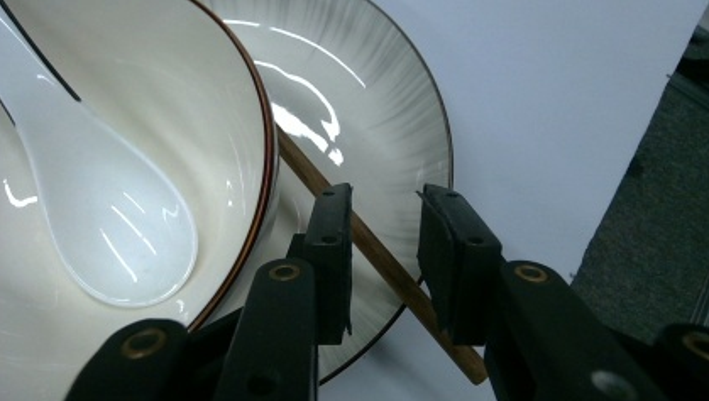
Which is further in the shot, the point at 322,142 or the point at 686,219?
the point at 686,219

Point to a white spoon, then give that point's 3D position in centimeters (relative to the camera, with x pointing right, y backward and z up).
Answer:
[98,219], at (-8.2, -11.8, -0.6)

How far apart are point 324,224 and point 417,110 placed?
83mm

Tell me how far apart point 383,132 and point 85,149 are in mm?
105

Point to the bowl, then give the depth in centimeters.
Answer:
(207,107), 13.1 centimeters

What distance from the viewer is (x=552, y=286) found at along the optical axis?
0.066 meters

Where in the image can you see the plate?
[395,126]

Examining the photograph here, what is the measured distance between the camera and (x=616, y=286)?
2.458ft

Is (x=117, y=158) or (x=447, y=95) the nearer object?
(x=117, y=158)

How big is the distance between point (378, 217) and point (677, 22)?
201mm

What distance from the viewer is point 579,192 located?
0.169 metres

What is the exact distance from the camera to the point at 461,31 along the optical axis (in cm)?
18.8

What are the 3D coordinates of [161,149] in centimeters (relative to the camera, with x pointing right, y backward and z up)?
(-7.4, -14.0, 1.9)

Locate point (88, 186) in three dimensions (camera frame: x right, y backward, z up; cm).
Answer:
(-8.4, -11.6, 0.4)

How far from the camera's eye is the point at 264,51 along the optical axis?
0.544 feet

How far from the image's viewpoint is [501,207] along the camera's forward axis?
0.543 ft

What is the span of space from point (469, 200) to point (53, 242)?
6.12 inches

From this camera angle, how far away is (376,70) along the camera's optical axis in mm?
157

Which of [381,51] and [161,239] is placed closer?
[161,239]

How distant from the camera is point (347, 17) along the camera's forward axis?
0.517 ft
